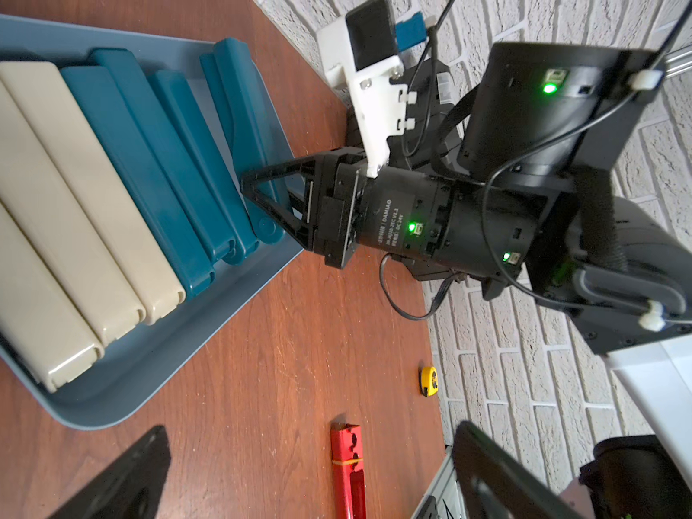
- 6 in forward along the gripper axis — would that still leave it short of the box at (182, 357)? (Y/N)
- N
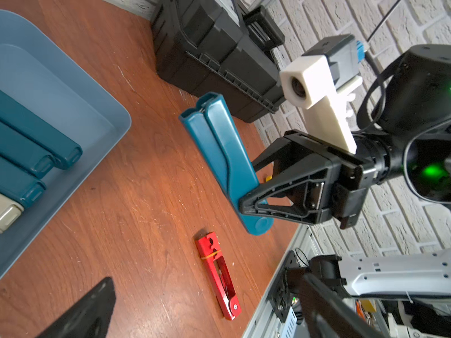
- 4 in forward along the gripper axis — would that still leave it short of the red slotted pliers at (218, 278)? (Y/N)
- Y
